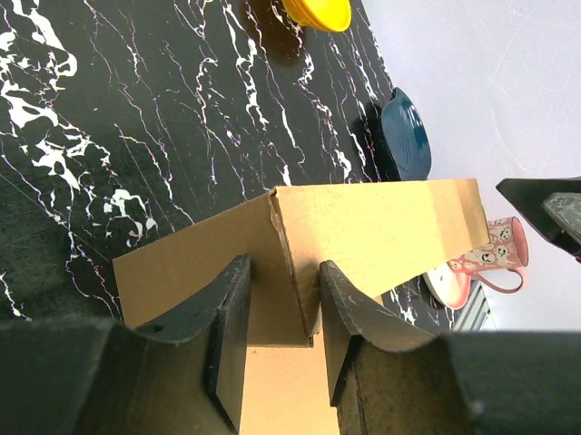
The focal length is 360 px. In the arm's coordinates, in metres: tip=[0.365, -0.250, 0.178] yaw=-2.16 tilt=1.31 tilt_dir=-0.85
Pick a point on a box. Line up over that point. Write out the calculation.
Box: at (386, 231)
Spot straight below the gripper: (287, 266)
Error right in the image ≈ 0.063 m
Error up in the image ≈ 0.028 m
Image right, in the arm's axes = (cos(yaw), sin(yaw)) = (cos(-2.16), sin(-2.16)) = (-0.556, -0.831)
Image up, in the arm's axes = (-sin(yaw), cos(yaw)) = (0.831, -0.556)
Move = error right × image right + error up × image up = 0.063 × (-0.556, -0.831) + 0.028 × (0.831, -0.556) = (-0.012, -0.068) m
Goal = tip + move = (0.365, -0.250) + (-0.012, -0.068) = (0.353, -0.318) m
Length of the move = √((-0.012)² + (-0.068)²) = 0.069 m
Lined up to begin with (within 0.02 m)? 0.069 ≥ 0.02, so no
